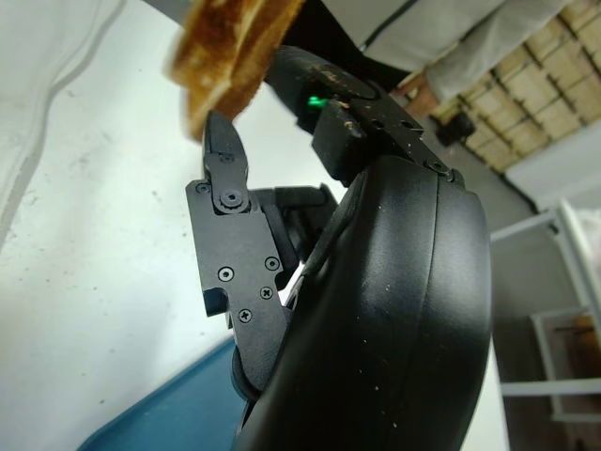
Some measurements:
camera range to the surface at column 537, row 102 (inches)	92
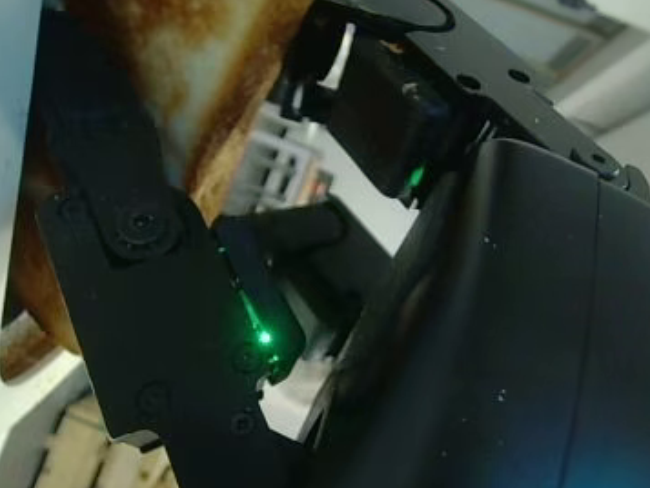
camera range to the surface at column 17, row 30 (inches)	3
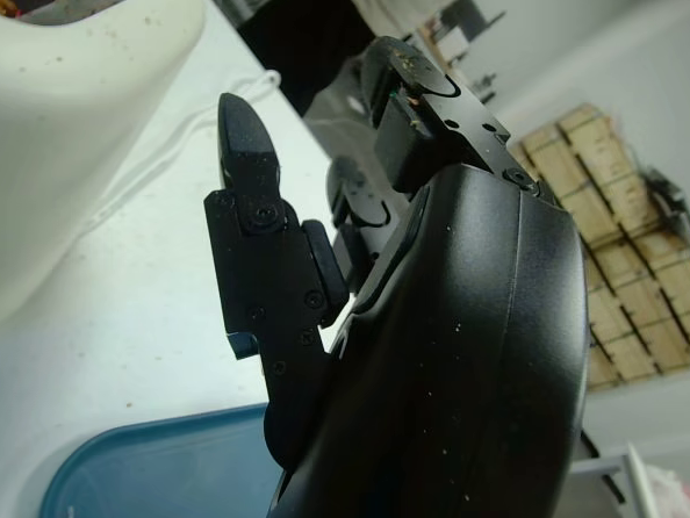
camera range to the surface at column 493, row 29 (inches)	113
